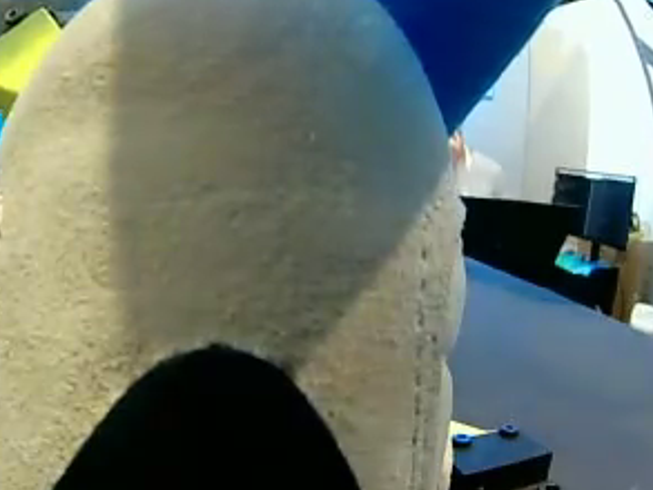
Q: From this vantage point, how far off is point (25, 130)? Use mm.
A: 53mm
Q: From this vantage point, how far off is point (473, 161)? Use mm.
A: 1553mm
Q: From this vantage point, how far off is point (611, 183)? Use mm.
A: 2091mm
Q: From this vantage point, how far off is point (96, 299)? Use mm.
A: 51mm
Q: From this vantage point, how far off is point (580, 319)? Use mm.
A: 378mm
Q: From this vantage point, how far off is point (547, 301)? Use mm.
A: 432mm
